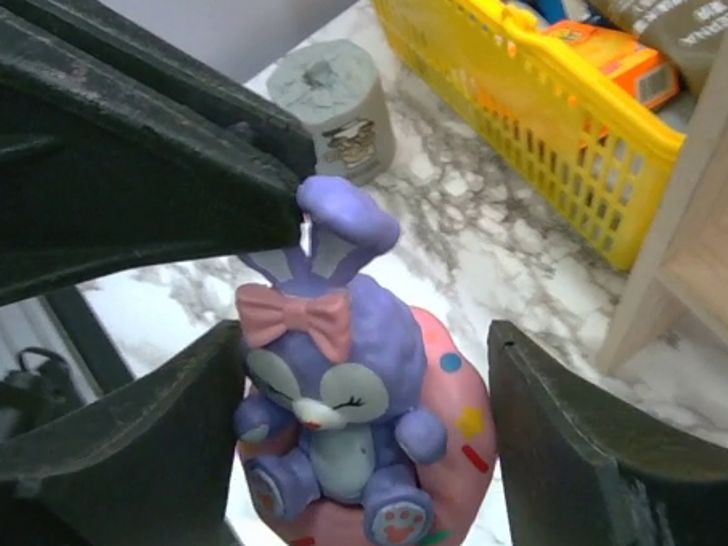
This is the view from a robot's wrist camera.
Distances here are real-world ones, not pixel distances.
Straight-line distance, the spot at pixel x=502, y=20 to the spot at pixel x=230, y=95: three hundred forty-eight millimetres.
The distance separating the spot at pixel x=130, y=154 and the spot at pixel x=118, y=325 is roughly six hundred millimetres.
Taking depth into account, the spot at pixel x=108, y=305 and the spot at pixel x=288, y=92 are two hundred eighty-eight millimetres apart.
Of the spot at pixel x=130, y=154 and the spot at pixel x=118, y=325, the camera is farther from the spot at pixel x=118, y=325.
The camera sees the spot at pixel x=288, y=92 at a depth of five hundred eighty-five millimetres.
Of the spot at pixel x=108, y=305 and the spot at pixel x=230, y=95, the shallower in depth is the spot at pixel x=230, y=95.
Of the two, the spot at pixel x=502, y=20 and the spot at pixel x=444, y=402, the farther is the spot at pixel x=502, y=20.
